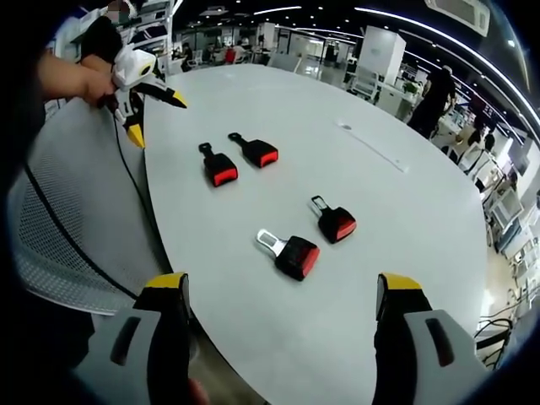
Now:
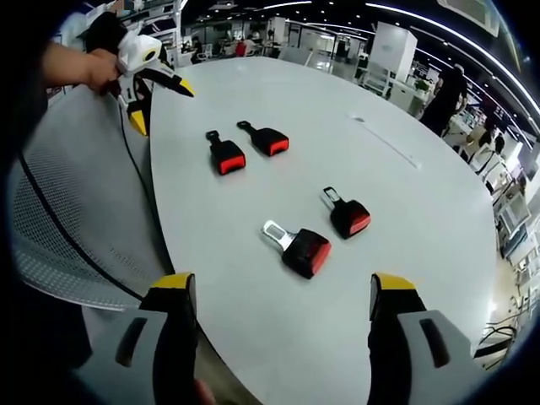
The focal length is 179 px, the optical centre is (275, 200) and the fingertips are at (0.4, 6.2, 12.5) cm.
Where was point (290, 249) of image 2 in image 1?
[282, 254]
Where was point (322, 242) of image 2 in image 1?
[311, 247]
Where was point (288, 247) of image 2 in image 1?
[280, 253]
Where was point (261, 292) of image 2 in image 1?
[258, 294]
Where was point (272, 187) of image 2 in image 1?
[264, 197]
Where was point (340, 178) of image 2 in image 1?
[328, 185]
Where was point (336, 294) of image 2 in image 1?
[326, 294]
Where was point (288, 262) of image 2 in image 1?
[280, 267]
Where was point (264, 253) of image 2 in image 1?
[258, 259]
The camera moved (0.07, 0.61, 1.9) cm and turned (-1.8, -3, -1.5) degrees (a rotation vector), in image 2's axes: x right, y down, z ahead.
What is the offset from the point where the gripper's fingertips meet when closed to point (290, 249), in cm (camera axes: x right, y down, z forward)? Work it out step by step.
In image 1: (282, 254)
Lens distortion: small
Without the rotation = (282, 254) rotated by (1.8, 3, 1.5) degrees = (290, 248)
Disparity in y = 248 - 249 = -1 px, too small to triangulate
Estimated depth ~ 20.8 cm
Right of the camera = (x - centre x) * depth / focal length = (290 - 275) * 20.8 / 179 = 1.7 cm
Down from the camera = (y - centre y) * depth / focal length = (249 - 200) * 20.8 / 179 = 5.7 cm
Offset = (right, down, depth) - fingertips = (1.7, 5.7, 20.8) - (0.4, 6.2, 12.5) = (1.3, -0.5, 8.3) cm
If I closed now, would that point be between the fingertips? no
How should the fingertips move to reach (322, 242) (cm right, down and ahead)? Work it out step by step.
In image 1: (311, 247)
Lens distortion: small
Without the rotation = (311, 247) rotated by (1.8, 3, 1.5) degrees = (319, 243)
Disparity in x = 319 - 322 = -3 px, too small to triangulate
Estimated depth ~ 21.2 cm
Right of the camera ~ 5.8 cm
Down from the camera ~ 5.2 cm
Offset = (right, down, depth) - fingertips = (5.8, 5.2, 21.2) - (0.4, 6.2, 12.5) = (5.4, -1.0, 8.7) cm
If I closed now, would that point be between the fingertips? no
